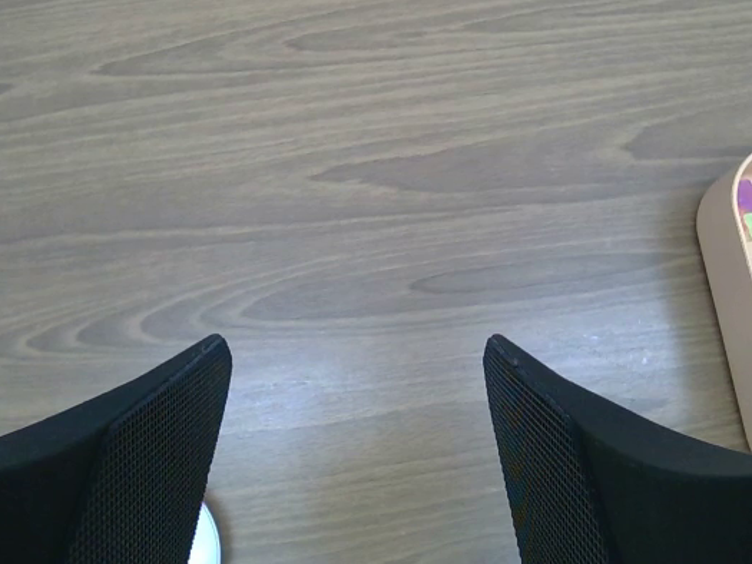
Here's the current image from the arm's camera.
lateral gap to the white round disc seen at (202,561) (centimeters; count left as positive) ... 8.0
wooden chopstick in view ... false
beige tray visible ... true
